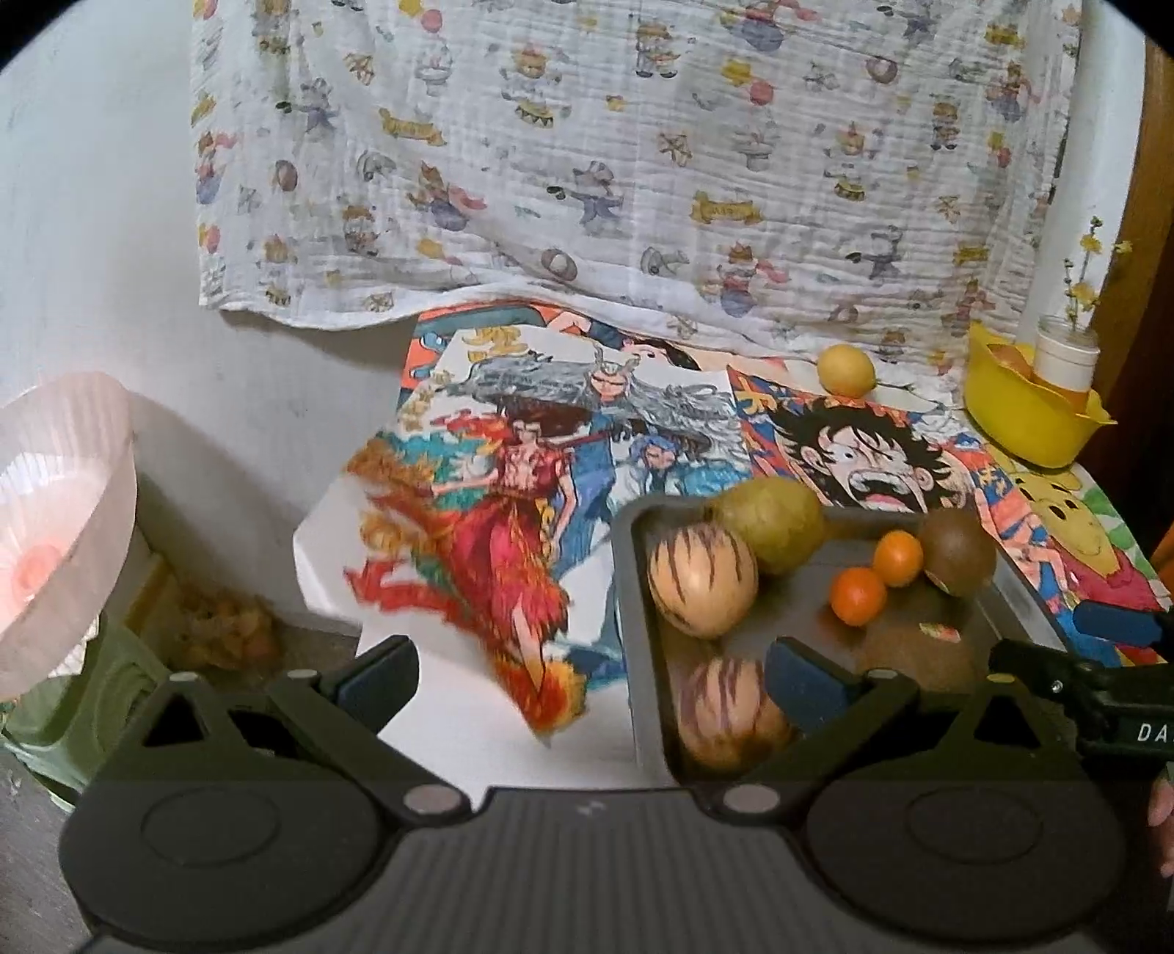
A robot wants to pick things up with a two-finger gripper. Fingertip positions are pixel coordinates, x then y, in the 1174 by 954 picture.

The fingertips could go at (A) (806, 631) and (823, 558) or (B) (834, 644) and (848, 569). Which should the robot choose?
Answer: B

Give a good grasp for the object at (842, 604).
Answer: [[813, 580], [886, 633]]

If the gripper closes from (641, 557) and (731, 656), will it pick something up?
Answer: Yes

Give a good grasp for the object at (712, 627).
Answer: [[627, 568], [767, 624]]

